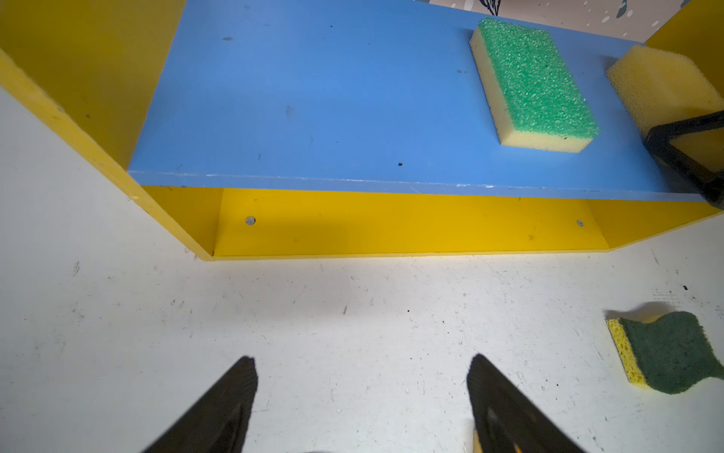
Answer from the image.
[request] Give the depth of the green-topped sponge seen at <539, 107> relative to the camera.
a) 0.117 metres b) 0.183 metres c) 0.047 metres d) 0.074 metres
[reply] b
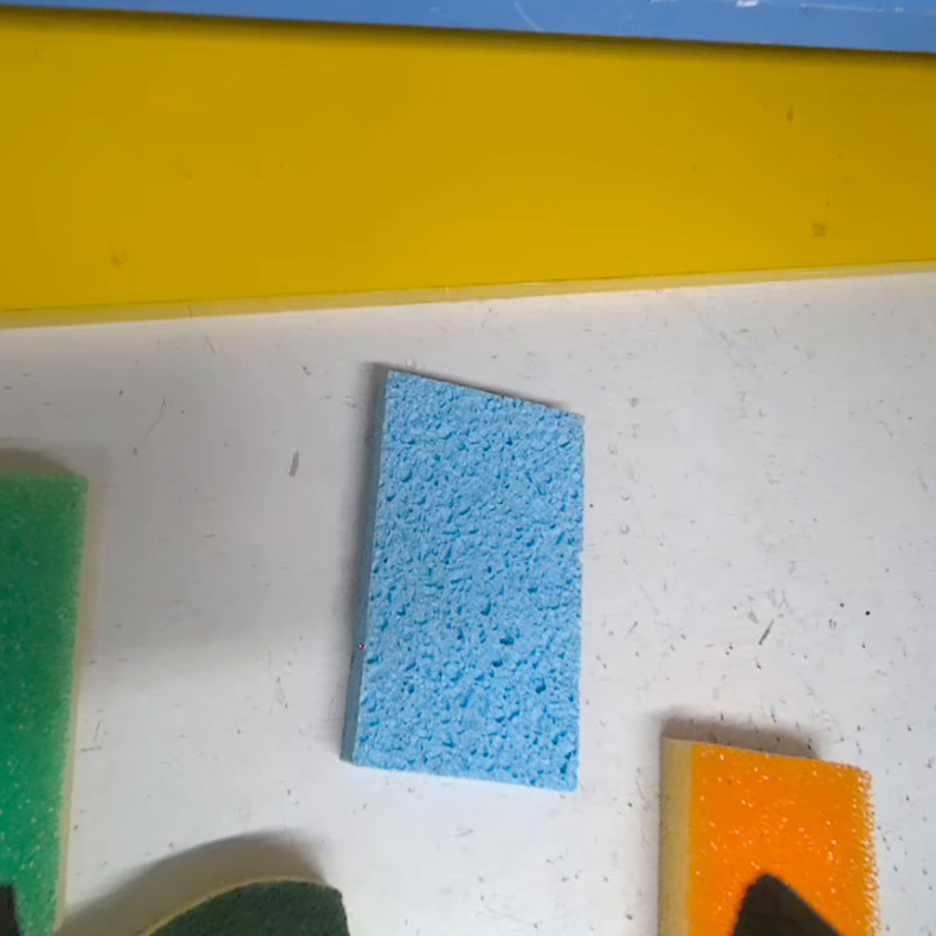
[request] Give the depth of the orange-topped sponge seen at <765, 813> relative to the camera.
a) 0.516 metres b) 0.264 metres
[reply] b
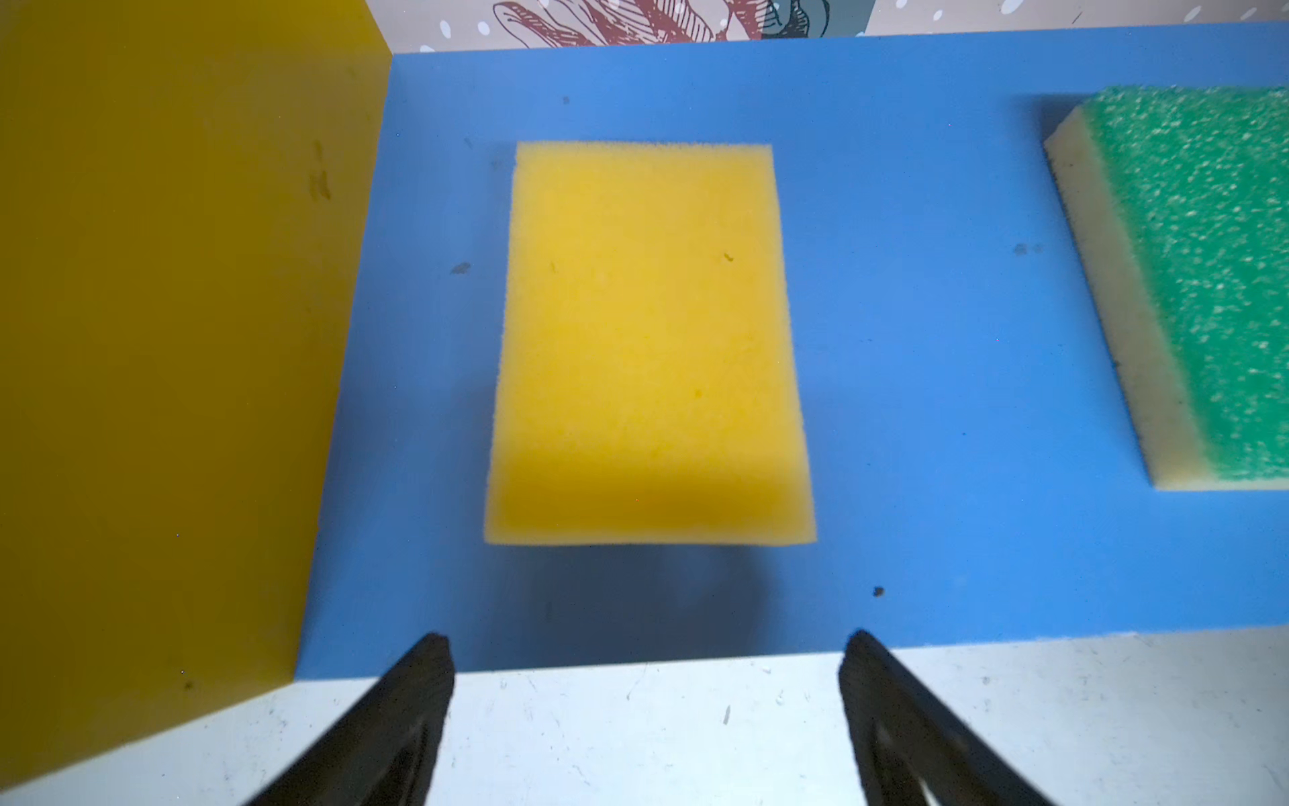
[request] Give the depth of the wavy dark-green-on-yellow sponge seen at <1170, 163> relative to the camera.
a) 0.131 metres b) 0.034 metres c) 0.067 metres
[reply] a
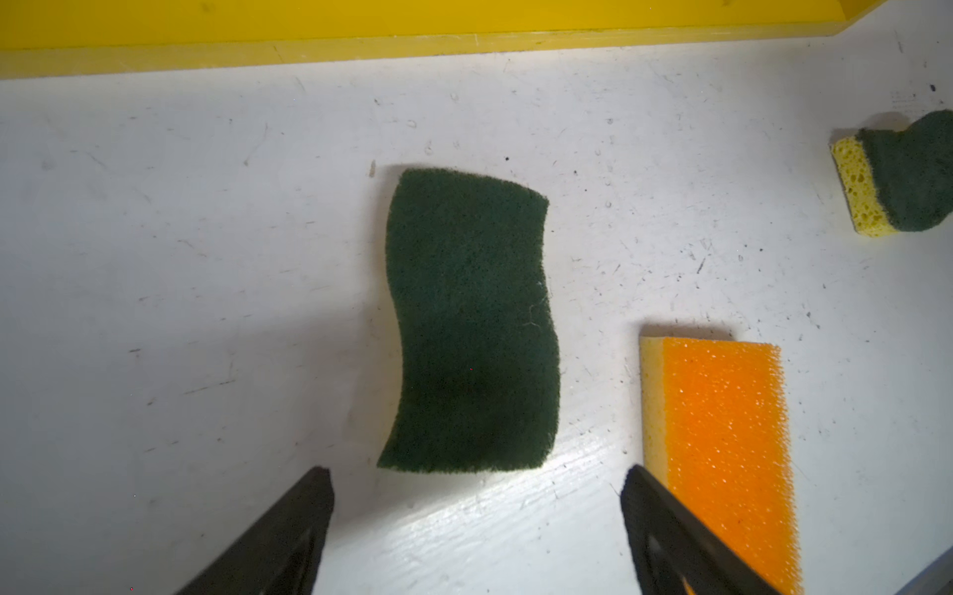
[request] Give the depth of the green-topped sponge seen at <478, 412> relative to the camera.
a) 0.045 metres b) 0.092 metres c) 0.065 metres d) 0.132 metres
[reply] d
